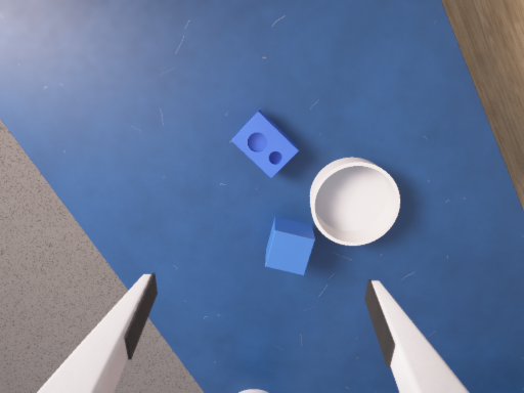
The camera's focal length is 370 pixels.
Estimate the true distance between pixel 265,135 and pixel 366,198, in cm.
15.8

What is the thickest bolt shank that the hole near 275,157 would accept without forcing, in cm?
1.6

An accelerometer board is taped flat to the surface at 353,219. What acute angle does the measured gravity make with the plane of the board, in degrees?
90

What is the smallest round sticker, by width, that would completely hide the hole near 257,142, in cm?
2.3

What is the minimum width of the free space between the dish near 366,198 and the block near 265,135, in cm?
4.2

